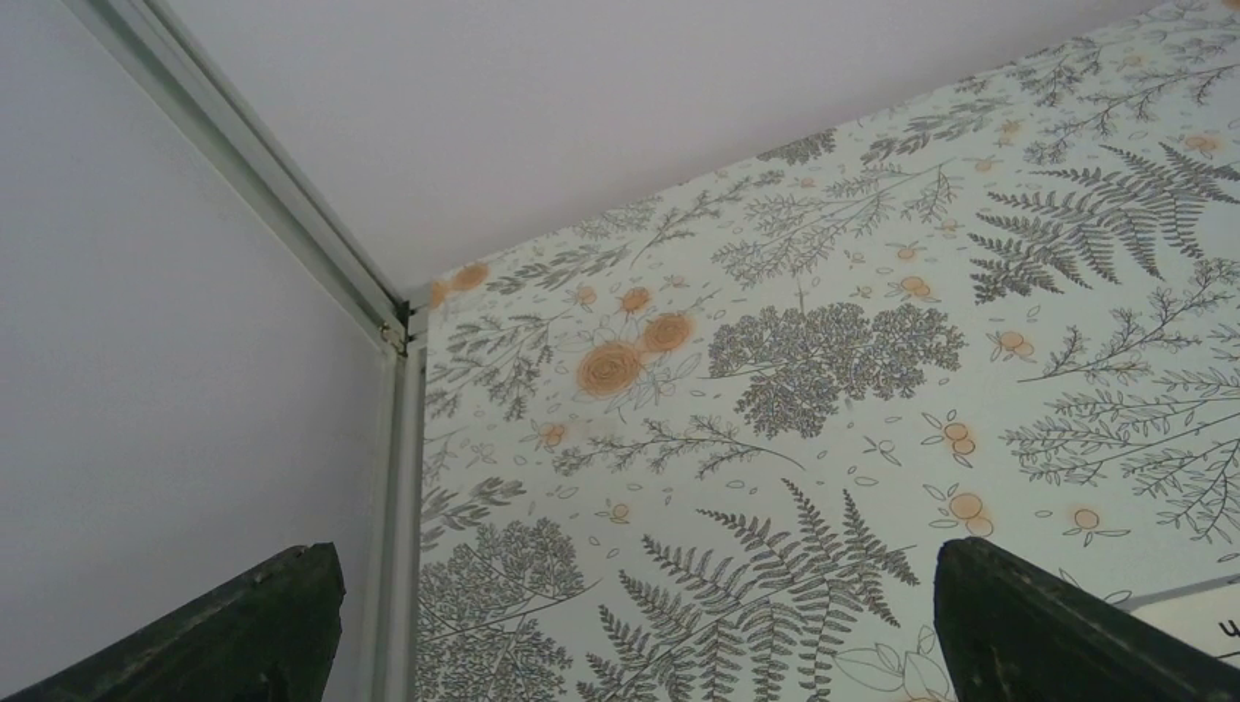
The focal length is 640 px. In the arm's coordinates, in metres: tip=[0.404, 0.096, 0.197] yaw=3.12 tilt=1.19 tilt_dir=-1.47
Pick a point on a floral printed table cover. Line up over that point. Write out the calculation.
Floral printed table cover: pixel (876, 350)
Where the gripper would land: below the image
Gap right in the image ≈ 0.077 m
Gap up in the image ≈ 0.184 m
Image right, in the arm's axes = (cos(yaw), sin(yaw)) = (cos(3.12), sin(3.12)) = (-1.000, 0.022)
Image up, in the arm's axes = (-sin(yaw), cos(yaw)) = (-0.022, -1.000)
Move = gap right × image right + gap up × image up = 0.077 × (-1.000, 0.022) + 0.184 × (-0.022, -1.000) = (-0.081, -0.182) m
New position = tip + move = (0.404, 0.096) + (-0.081, -0.182) = (0.323, -0.086) m
Length of the move = √((-0.081)² + (-0.182)²) = 0.199 m
Lined up to begin with (within 0.02 m)? 0.199 ≥ 0.02, so no
